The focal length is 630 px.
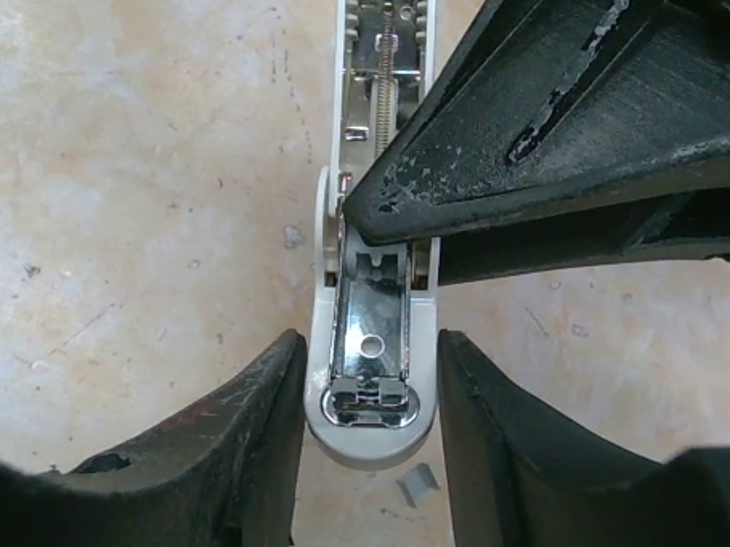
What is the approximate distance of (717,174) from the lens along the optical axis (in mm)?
105

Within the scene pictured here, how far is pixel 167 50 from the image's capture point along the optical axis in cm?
24.0

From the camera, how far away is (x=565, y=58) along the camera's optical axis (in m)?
0.12

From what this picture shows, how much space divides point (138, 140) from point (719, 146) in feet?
0.63

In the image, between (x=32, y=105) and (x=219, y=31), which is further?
(x=219, y=31)

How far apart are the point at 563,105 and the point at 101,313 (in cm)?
16.6

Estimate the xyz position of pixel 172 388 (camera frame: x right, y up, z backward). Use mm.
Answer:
(-66, -40, -220)

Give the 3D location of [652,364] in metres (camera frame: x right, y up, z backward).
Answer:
(0.146, -0.046, -0.313)

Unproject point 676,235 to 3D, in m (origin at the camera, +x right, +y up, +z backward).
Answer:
(0.069, 0.009, -0.135)

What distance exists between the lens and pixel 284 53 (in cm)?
26.0

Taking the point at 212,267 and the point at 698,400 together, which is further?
the point at 698,400

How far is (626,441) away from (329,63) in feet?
0.73

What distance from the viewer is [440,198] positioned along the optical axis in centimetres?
12.4

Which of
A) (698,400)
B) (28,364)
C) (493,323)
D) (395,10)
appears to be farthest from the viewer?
(698,400)

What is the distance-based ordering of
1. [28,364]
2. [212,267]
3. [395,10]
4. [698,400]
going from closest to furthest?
[395,10], [28,364], [212,267], [698,400]

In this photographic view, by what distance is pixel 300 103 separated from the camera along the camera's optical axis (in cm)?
25.9

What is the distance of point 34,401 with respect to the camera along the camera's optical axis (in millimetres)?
203

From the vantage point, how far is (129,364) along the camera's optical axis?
0.22 m

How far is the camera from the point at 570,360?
0.29m

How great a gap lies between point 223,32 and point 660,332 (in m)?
0.25

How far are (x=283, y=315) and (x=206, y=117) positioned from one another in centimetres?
8.1

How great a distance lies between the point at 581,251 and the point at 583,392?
0.561ft

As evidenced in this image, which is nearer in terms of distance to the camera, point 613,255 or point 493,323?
point 613,255
